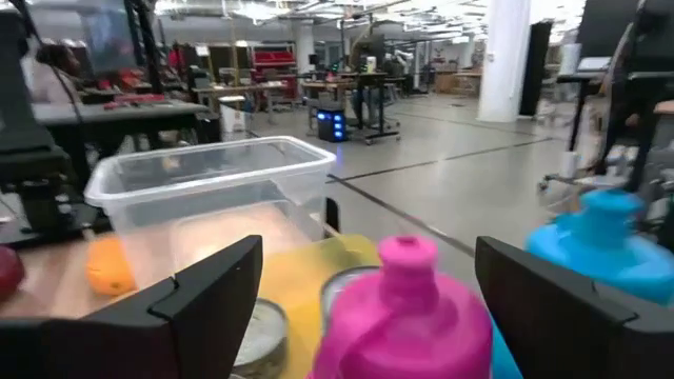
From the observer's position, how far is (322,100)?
5.160m

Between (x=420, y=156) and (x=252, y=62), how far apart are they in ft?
10.941

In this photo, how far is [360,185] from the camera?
10.695ft

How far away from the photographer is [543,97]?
581.6cm

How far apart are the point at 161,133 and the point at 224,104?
15.847 feet

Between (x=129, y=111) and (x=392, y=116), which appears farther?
(x=392, y=116)

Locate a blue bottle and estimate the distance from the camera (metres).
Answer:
(600,233), 0.124 metres

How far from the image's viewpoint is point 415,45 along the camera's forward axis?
616.1cm

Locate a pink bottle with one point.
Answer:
(405, 316)

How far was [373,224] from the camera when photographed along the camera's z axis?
2.514 meters

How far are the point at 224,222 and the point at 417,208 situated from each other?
8.224ft

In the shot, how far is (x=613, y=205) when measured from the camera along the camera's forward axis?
0.120m

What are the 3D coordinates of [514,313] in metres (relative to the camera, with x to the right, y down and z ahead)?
(0.045, 0.031, 0.086)

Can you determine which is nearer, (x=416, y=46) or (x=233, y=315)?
(x=233, y=315)

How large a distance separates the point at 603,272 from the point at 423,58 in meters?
6.796

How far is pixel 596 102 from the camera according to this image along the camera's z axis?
284.2 centimetres

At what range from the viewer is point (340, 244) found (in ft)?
1.304

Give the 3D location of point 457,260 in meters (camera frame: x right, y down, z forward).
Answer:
(0.724, 0.424, 2.045)

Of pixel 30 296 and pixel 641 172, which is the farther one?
pixel 641 172
